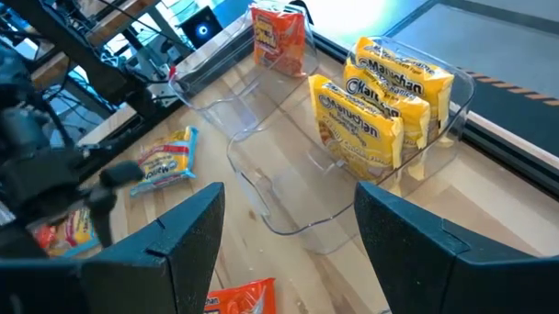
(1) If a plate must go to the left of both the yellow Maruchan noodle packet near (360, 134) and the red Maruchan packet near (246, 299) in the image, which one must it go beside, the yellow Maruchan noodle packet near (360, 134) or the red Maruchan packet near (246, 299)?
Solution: The red Maruchan packet
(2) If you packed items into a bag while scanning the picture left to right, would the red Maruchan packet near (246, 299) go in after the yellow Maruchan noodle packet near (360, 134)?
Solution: No
